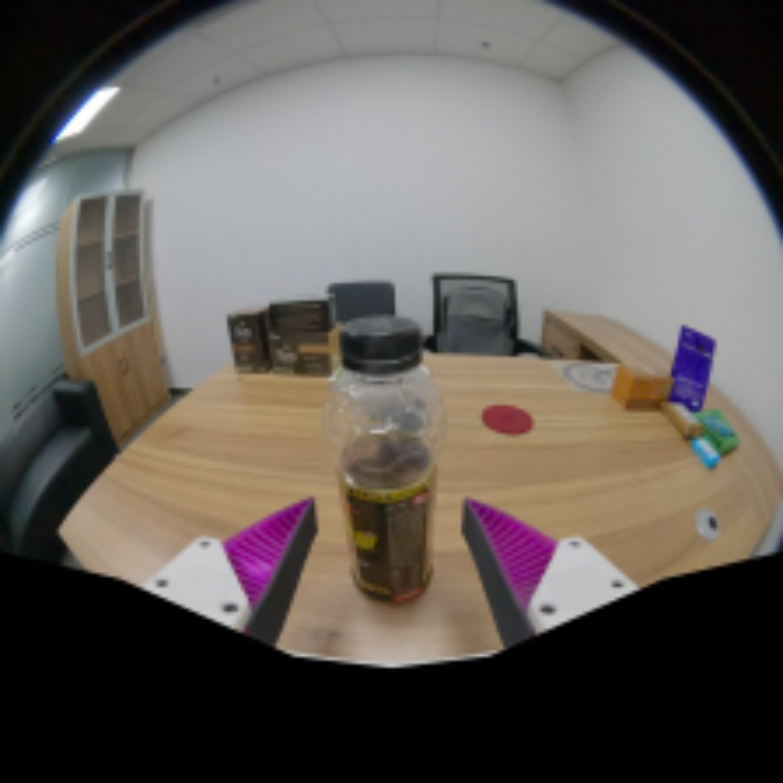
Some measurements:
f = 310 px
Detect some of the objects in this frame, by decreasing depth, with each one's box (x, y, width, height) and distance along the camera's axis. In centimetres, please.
black office chair: [329, 280, 66, 42], 157.0 cm
black office chair: [423, 273, 126, 84], 129.5 cm
wooden cabinet: [542, 311, 77, 53], 120.1 cm
black box: [227, 308, 46, 66], 64.2 cm
black box: [269, 329, 70, 49], 64.0 cm
black box: [269, 294, 67, 42], 60.9 cm
red round coaster: [482, 405, 53, 28], 49.3 cm
orange box: [612, 364, 63, 45], 47.5 cm
plastic bottle: [325, 315, 119, 286], 14.5 cm

